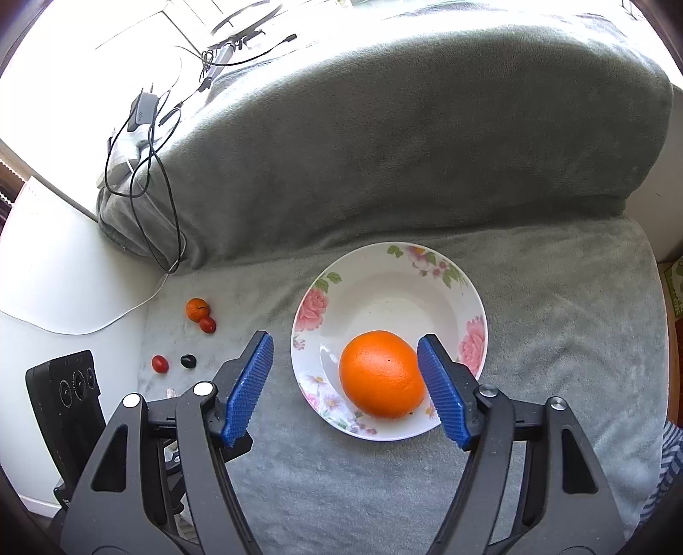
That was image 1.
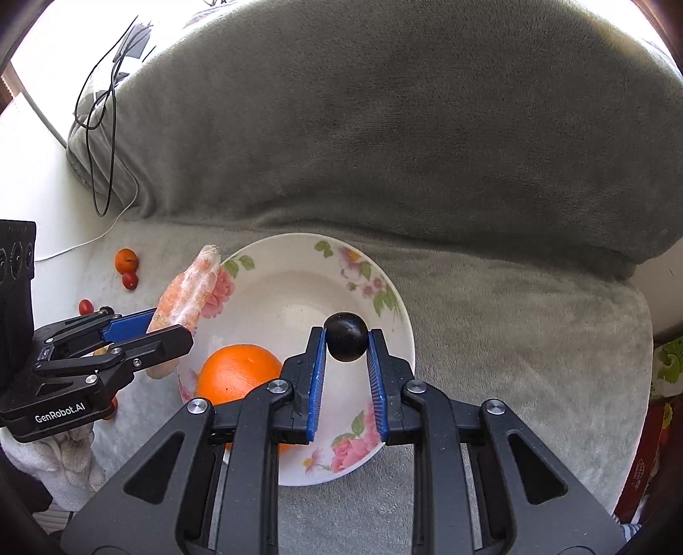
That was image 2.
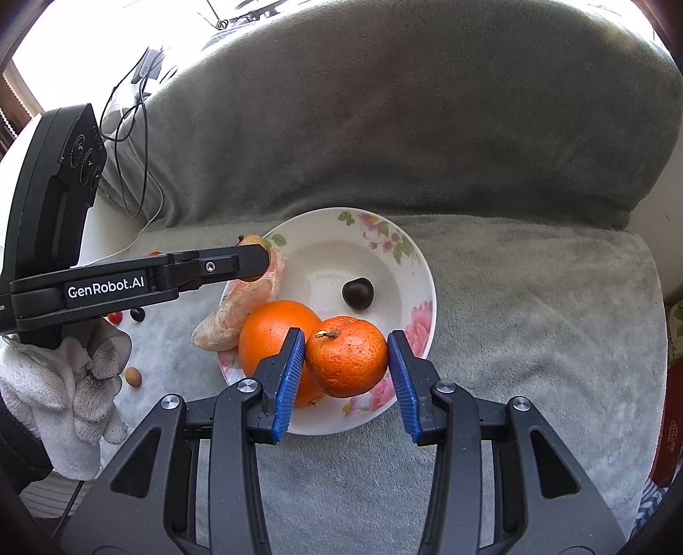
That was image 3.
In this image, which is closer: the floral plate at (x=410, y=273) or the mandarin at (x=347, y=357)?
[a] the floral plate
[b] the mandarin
b
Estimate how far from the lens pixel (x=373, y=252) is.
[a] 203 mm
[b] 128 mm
a
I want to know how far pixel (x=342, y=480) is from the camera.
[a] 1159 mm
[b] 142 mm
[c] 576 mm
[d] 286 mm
b
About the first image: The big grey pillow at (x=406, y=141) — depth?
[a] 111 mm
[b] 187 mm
b
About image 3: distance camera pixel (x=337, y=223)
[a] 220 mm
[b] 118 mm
a
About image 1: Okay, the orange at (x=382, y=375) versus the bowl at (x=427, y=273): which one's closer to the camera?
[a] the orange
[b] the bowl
a
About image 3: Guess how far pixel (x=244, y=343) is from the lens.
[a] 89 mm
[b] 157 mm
b
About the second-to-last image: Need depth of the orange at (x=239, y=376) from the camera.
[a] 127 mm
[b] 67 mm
a
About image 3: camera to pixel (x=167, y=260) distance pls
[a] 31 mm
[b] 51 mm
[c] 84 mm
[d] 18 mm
c
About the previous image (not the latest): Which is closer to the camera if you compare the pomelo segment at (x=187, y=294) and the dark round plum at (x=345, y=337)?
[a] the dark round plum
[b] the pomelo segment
a
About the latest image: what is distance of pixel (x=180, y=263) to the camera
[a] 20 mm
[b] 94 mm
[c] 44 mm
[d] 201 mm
b
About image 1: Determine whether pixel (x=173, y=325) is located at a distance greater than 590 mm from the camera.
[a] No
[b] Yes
a
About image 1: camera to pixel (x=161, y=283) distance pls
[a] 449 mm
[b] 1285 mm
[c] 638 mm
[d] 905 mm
a
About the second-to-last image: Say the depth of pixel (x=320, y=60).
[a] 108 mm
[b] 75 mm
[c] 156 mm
a
